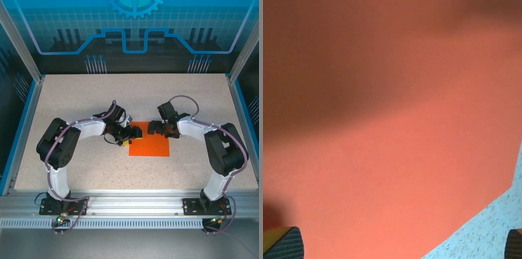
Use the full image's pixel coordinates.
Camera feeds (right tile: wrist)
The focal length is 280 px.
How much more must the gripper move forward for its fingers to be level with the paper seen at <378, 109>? 33 mm
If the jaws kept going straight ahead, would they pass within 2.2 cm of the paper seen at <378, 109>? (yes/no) no
